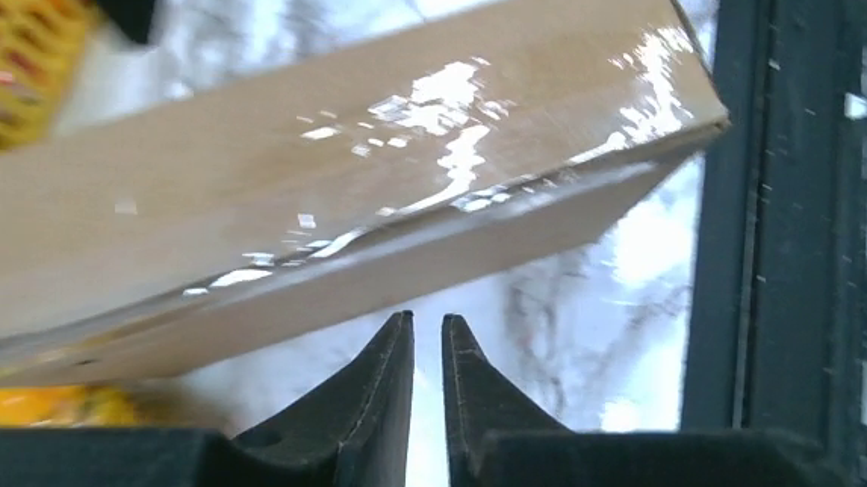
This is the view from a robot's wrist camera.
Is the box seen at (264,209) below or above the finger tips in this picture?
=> Above
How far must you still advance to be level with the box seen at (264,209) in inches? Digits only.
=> 1.5
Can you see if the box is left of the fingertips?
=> Yes
